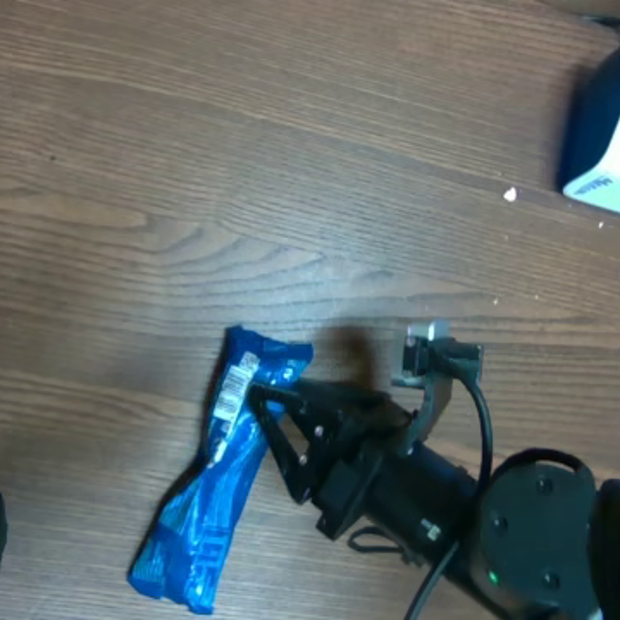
[request] Which direction, left or right, aligns the end effector with the blue packet at (186, 548)?
A. right B. left
[reply] B. left
[request] As the gripper's camera sees it, which way, up or down, to aim at the blue packet at (186, 548)?
A. up B. down
[reply] B. down
[request] After a 10 cm push forward along its pointing axis, is the end effector still shy of the blue packet at (186, 548)?
A. No B. Yes
[reply] B. Yes
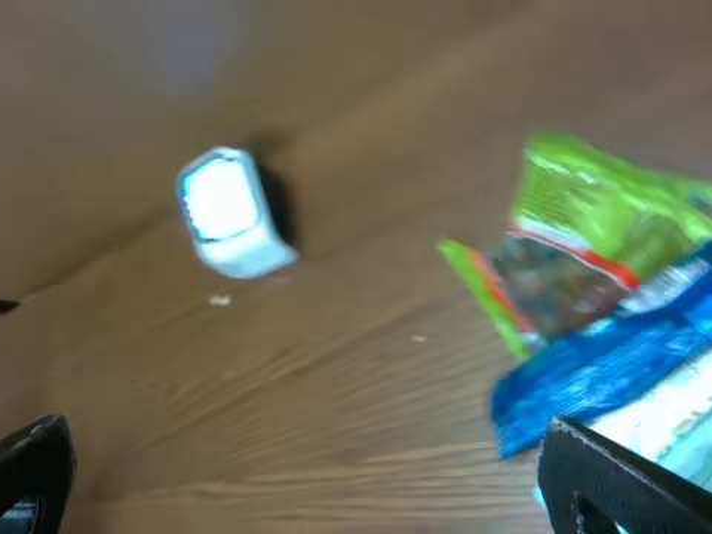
[request] Which direction, left or right, aligns the end effector with the shiny blue packet at (602, 364)?
A. right B. left
[reply] A. right
[request] After a 38 cm push forward along its pointing axis, is the end effector still shy of the shiny blue packet at (602, 364)?
A. Yes B. No
[reply] B. No
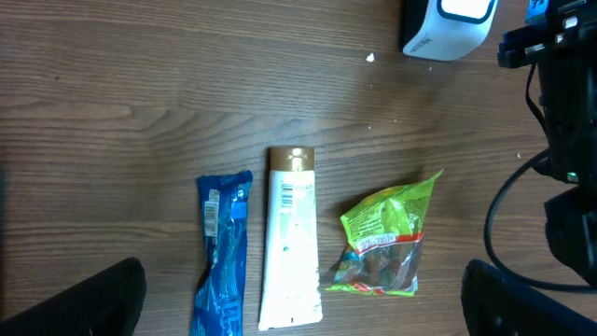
[request] Which direction, left or right, aligns the end effector with the bright green snack packet at (382, 223)?
A. right B. left
[reply] A. right
[request] After a 30 cm push forward along its pointing axis, is the end effector still shy of the blue packet at (225, 189)?
A. Yes B. No
[reply] B. No
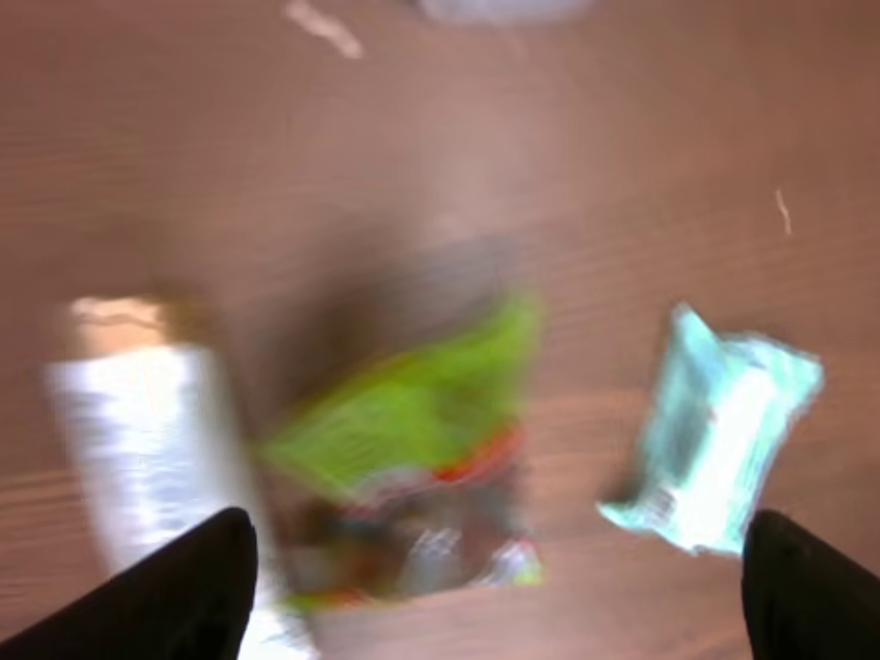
[request] Which direction, left or right, aligns the end effector with the blue packet at (737, 382)?
A. left B. right
[reply] B. right
[request] After a 10 cm push forward along its pointing axis, is the end effector still shy of the blue packet at (737, 382)?
A. No B. Yes
[reply] B. Yes
